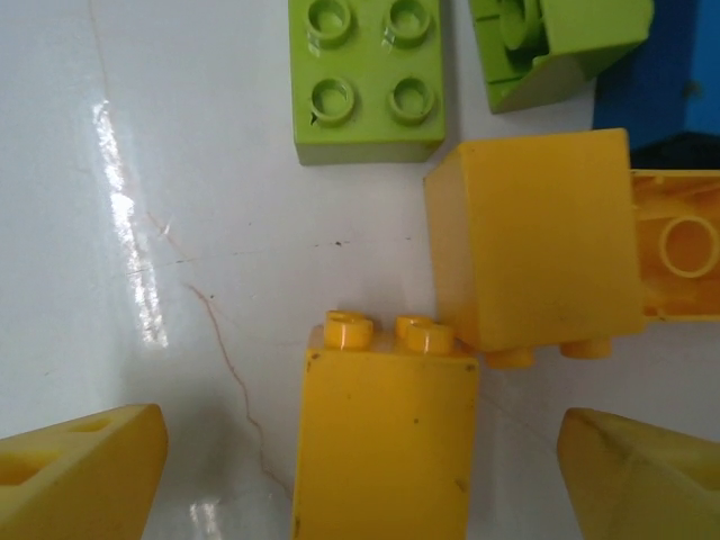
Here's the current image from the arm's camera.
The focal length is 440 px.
**Should the arm shift up or down, in the image from its camera, to be aimed at the yellow-orange lego at (388, 398)?**
up

**What's the range from the camera to the yellow-orange lego at (388, 398)? Roughly is fine. Spell it out.**
eight centimetres

